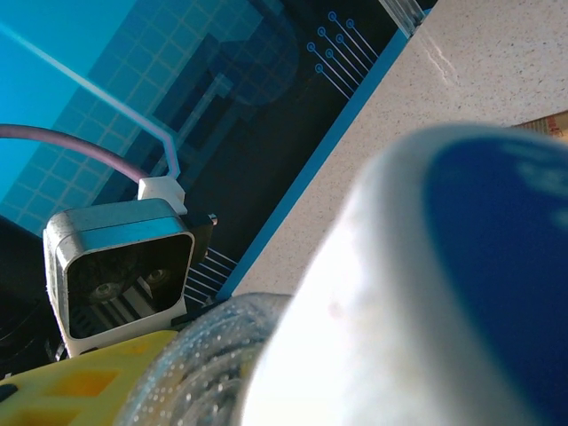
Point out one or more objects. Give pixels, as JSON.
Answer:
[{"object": "droplet-covered bottle", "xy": [205, 364]}]

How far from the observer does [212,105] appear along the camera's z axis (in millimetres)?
637

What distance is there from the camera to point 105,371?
70mm

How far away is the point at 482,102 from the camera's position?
1.493ft

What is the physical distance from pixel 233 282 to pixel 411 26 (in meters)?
0.652

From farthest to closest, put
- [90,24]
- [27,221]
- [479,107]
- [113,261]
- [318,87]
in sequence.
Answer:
[318,87] > [27,221] > [90,24] > [479,107] > [113,261]

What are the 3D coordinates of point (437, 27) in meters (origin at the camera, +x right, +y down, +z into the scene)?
(0.277, -0.344, 0.624)

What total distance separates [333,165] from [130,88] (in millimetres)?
376

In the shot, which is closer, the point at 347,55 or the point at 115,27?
the point at 115,27

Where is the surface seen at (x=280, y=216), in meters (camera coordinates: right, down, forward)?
(-0.009, -0.001, 0.709)

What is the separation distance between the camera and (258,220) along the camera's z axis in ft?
2.424

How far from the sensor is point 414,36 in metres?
0.663

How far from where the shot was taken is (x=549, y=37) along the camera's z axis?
1.405ft

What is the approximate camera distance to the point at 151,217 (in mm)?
119

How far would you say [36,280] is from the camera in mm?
173

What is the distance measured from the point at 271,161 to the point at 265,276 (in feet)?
0.775

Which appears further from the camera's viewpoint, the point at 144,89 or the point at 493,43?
the point at 144,89

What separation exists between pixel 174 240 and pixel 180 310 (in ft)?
0.164
